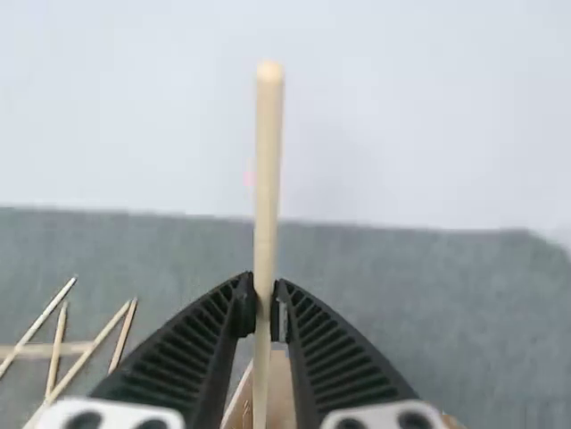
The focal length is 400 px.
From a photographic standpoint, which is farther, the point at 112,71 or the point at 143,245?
the point at 143,245

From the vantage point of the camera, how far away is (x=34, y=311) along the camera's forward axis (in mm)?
421

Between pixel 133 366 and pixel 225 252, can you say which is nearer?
pixel 133 366

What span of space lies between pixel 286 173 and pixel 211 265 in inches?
5.81

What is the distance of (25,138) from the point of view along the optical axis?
1.488 ft

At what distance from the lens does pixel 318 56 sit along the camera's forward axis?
41.7cm

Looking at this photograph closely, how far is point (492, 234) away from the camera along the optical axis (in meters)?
0.61

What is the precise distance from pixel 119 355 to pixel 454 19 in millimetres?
470

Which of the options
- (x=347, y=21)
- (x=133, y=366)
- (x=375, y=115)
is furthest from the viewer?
(x=375, y=115)

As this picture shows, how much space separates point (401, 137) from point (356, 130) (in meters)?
0.06

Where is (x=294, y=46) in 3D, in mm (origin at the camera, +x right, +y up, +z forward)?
(1, 170, 409)

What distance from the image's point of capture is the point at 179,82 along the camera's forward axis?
424 millimetres

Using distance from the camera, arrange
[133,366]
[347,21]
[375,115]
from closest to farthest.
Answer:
[133,366]
[347,21]
[375,115]

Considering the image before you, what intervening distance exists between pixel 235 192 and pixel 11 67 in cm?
26.8

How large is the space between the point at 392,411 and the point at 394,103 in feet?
1.40

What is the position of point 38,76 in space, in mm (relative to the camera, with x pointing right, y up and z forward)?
(-260, 141, 410)

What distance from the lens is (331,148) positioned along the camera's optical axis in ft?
1.61

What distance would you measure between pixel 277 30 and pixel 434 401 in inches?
15.77

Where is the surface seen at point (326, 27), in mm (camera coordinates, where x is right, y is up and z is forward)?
(32, 185, 399)

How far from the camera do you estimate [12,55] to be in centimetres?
39.4

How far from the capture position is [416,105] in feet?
1.51

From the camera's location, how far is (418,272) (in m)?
0.53

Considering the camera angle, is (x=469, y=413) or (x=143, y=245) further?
(x=143, y=245)
